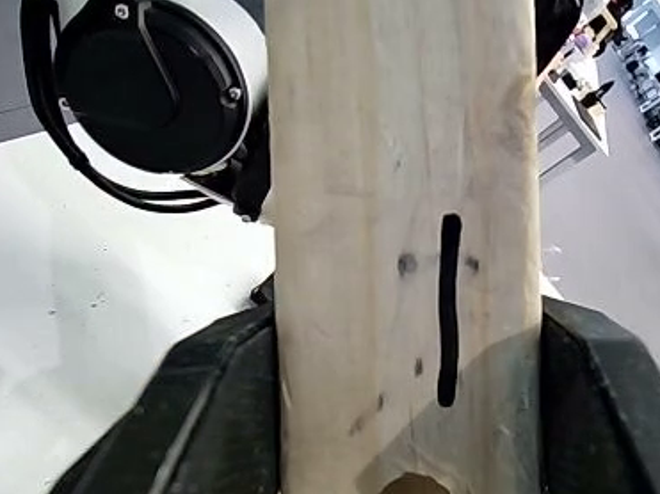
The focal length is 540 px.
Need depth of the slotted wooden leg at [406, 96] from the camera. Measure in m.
The slotted wooden leg at [406, 96] appears at a camera distance of 0.080 m.
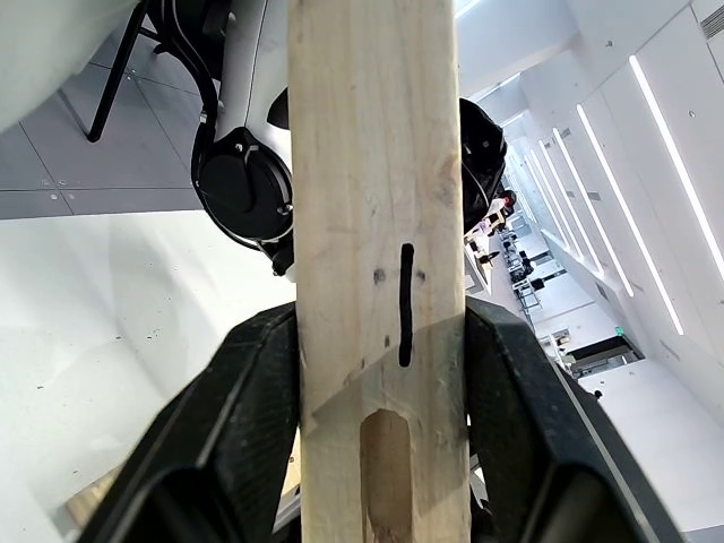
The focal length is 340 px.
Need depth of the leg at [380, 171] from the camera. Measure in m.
The leg at [380, 171] appears at a camera distance of 0.078 m.
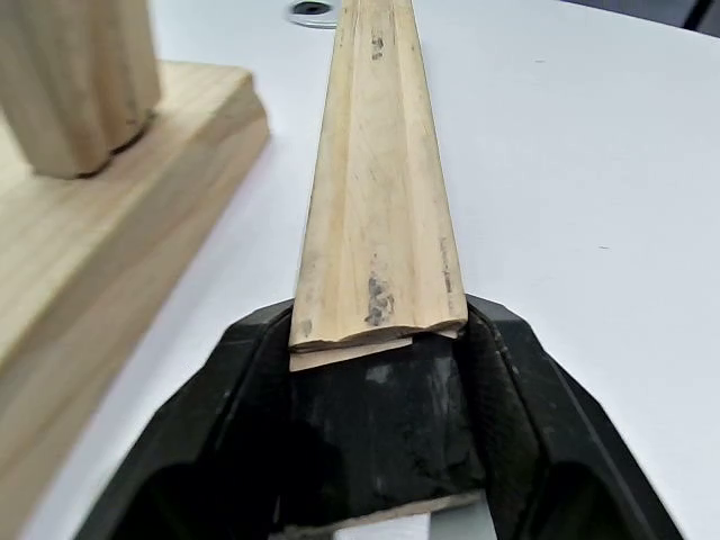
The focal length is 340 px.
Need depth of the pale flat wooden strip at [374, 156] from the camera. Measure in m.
The pale flat wooden strip at [374, 156] appears at a camera distance of 0.112 m.
